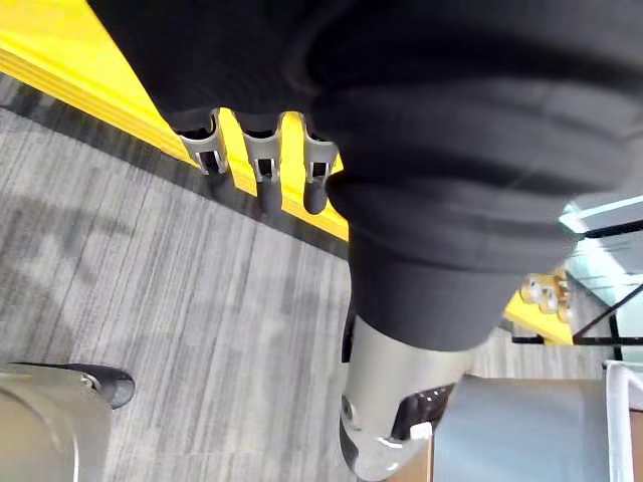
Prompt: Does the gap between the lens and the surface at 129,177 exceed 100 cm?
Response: Nope.

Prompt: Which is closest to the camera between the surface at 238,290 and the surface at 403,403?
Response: surface at 403,403

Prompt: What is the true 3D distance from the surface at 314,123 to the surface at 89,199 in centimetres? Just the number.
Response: 68.7

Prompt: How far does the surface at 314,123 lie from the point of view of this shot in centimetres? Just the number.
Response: 6.7

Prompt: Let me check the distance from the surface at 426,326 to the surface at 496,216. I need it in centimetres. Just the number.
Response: 2.8

